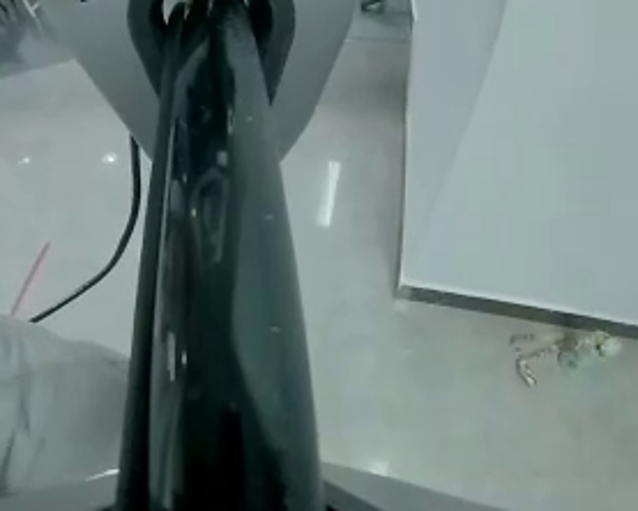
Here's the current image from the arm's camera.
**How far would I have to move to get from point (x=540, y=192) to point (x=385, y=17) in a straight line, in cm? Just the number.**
138.1

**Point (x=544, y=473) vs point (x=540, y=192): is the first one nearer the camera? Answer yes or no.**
No

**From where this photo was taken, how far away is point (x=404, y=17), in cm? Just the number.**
155.7

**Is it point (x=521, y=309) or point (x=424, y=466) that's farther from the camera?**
point (x=521, y=309)

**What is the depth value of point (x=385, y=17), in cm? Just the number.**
155.9

